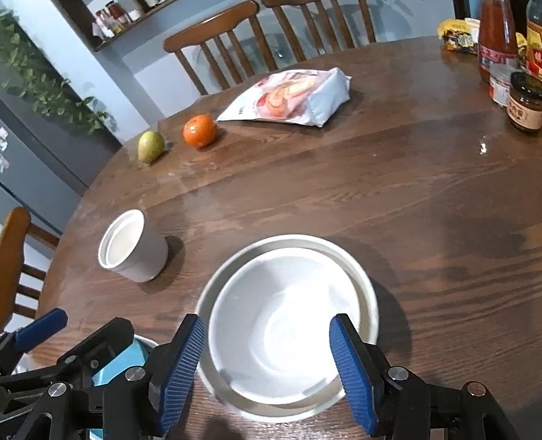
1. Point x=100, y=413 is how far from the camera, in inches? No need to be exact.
2 inches.
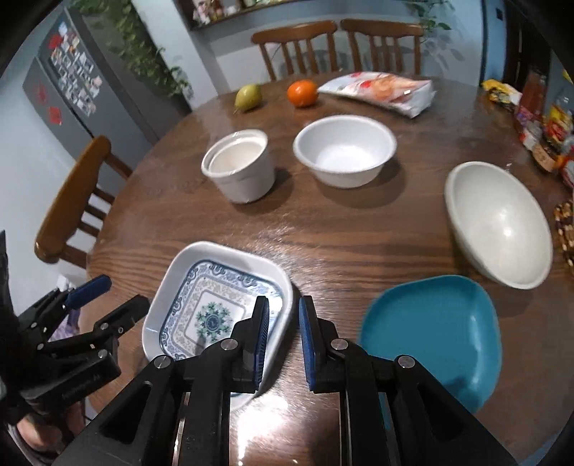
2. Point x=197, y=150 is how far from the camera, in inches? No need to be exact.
16 inches.
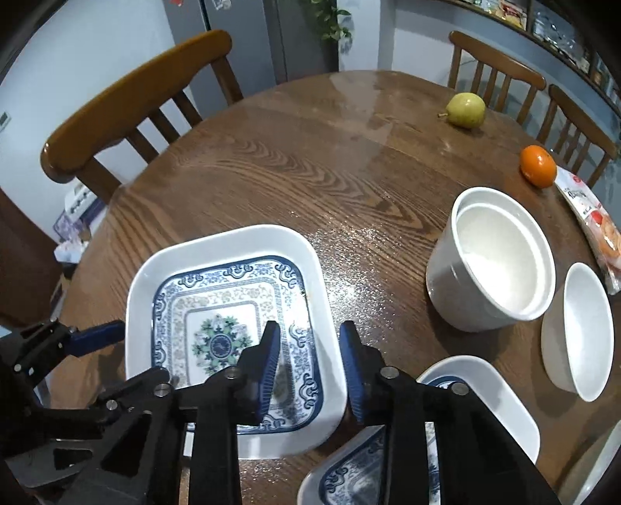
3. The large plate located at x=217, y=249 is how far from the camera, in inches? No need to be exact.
7 inches.
